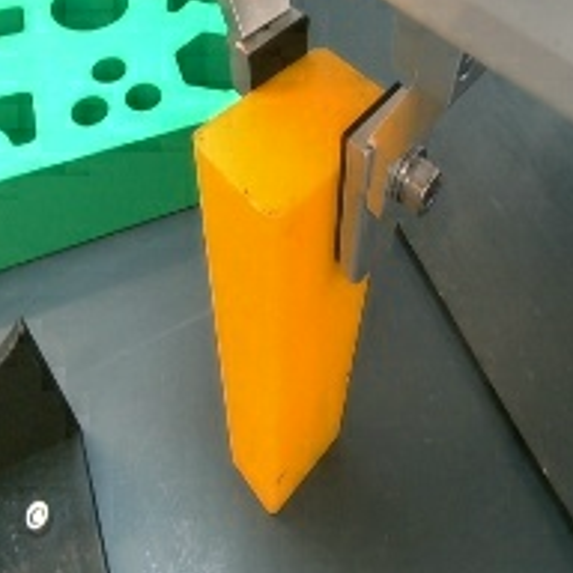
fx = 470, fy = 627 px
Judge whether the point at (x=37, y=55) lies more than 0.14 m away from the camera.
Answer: yes
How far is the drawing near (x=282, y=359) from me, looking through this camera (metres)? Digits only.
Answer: can't see any drawing
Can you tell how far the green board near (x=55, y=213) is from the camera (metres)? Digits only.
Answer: 0.27
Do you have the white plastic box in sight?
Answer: no
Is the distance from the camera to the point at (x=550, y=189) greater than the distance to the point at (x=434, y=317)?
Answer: no
